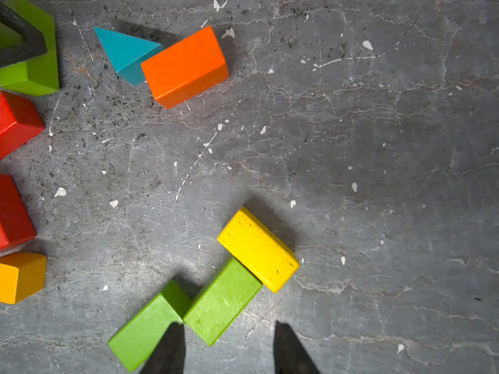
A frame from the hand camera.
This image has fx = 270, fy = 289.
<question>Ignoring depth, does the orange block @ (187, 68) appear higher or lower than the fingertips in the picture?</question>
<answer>higher</answer>
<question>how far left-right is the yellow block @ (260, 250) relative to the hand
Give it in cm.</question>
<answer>right by 1.8 centimetres</answer>
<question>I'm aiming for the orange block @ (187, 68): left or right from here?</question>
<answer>left</answer>
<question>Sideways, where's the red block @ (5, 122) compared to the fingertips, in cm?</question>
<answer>left by 18.4 centimetres</answer>
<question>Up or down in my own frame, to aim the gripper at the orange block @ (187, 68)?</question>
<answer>up</answer>
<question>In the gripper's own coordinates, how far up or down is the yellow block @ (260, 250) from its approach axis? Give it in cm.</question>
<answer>down by 4.1 centimetres</answer>
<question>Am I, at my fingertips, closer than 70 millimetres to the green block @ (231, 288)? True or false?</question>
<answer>false</answer>
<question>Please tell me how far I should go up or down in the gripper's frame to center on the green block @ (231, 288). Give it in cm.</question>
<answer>down by 6.6 centimetres</answer>
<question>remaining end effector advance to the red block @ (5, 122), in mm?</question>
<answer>roughly 146 millimetres</answer>
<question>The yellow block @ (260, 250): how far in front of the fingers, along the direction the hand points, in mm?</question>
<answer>roughly 92 millimetres</answer>
